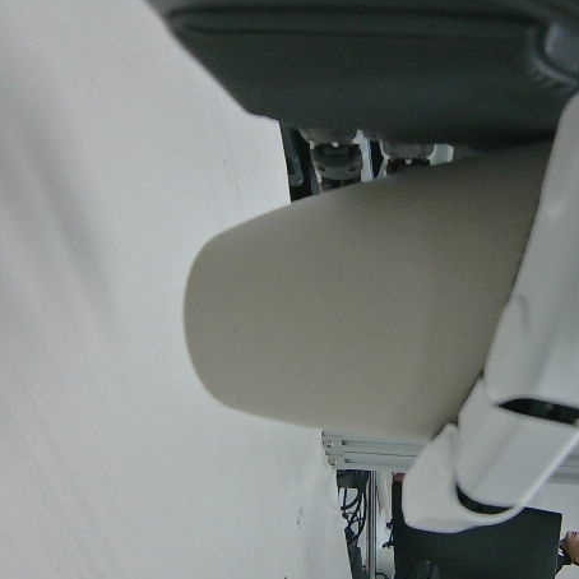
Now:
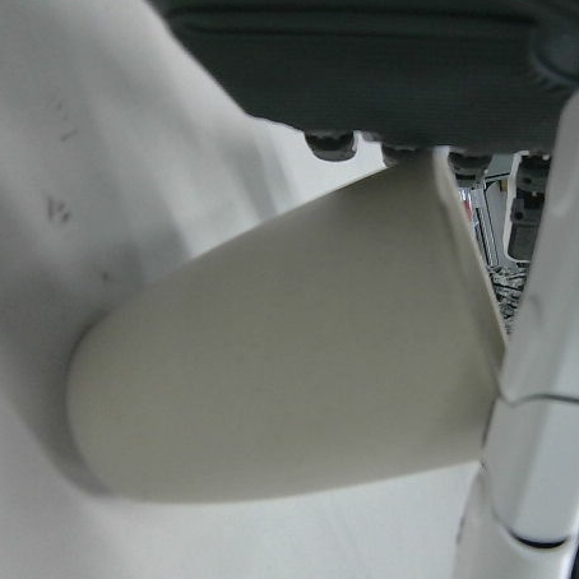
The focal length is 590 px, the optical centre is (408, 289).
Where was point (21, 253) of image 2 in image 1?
out of view
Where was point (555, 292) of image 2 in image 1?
moved
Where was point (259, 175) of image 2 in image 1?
[21, 125]
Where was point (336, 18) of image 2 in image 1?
on the gripper
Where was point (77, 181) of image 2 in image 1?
out of view
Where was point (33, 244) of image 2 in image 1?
out of view
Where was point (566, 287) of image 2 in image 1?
moved
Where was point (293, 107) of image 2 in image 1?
on the gripper
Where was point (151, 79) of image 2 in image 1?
out of view
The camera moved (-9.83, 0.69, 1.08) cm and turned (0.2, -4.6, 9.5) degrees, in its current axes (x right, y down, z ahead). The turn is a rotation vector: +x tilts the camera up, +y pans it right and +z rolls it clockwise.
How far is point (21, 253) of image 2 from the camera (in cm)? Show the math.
Match in image 1: out of view, so can't triangulate
Depth ≈ 14.5 cm
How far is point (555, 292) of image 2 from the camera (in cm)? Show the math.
Match in image 1: it moved, so can't triangulate
Depth ≈ 7.8 cm
